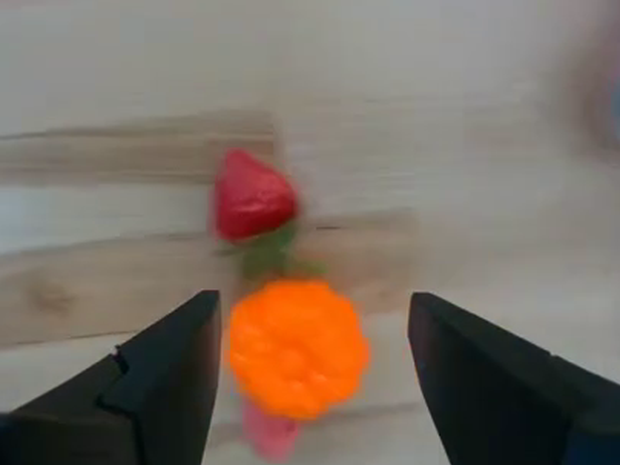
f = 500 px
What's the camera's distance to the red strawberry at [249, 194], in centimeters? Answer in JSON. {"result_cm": 16.8}
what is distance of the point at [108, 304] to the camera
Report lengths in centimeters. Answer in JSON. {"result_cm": 20.0}
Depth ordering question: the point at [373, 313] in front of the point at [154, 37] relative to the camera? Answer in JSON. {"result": false}
